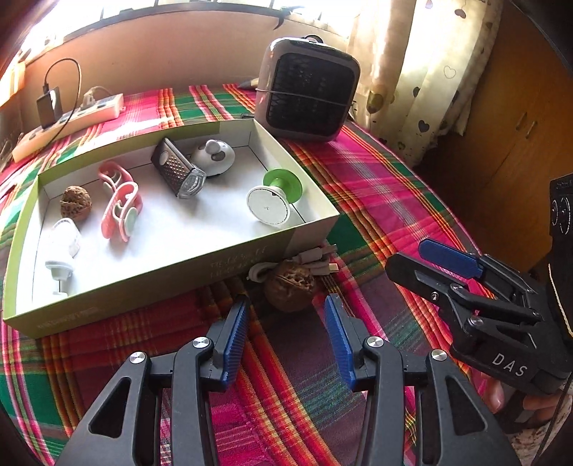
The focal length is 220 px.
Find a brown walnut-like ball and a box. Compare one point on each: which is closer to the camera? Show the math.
Brown walnut-like ball: at (289, 285), depth ~ 11.8 cm
Box: at (183, 245), depth ~ 13.9 cm
Compare the depths: 11.8 < 13.9
Closer: brown walnut-like ball
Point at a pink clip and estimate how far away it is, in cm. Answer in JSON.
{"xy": [124, 206], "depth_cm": 12.3}
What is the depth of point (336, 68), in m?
0.186
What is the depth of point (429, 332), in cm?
14.4
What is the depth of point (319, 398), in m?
0.103
